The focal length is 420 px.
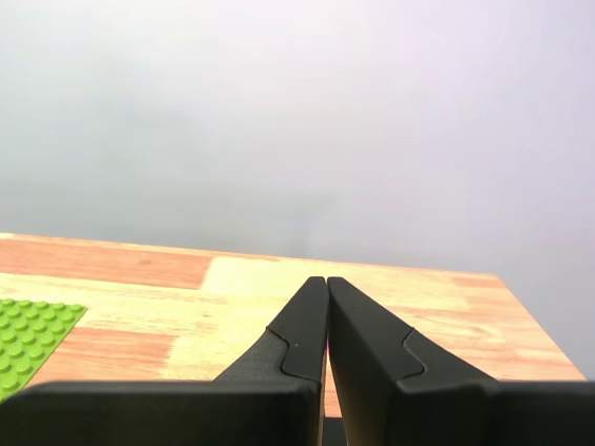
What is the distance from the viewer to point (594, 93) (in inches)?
37.17

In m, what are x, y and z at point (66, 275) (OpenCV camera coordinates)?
(-0.252, 0.058, 0.449)

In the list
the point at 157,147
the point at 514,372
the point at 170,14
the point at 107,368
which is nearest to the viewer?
the point at 107,368

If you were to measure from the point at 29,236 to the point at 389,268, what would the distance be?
46.2 centimetres

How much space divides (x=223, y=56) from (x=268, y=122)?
178 millimetres

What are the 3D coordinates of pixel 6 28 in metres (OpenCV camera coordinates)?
(-0.650, -0.435, 0.913)

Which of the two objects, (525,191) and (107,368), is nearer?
(107,368)

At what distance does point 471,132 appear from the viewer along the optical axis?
98.4cm

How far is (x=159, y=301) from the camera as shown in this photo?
1.389 ft

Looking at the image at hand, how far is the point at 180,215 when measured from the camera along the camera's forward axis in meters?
1.079

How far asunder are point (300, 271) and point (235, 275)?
7.8 centimetres

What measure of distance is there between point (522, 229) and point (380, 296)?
77.6cm

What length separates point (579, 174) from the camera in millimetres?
1014

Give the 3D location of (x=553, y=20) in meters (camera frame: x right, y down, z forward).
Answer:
(0.551, -0.437, 0.892)

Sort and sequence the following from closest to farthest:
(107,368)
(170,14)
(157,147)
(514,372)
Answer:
(107,368)
(514,372)
(170,14)
(157,147)

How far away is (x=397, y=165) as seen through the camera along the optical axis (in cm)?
101.9

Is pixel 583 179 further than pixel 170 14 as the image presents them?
Yes

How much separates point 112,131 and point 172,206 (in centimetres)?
23.0

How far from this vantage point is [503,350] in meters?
0.403

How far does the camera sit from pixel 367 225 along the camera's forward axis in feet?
3.547

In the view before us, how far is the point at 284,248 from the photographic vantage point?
111.1 centimetres

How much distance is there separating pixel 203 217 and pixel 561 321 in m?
1.032
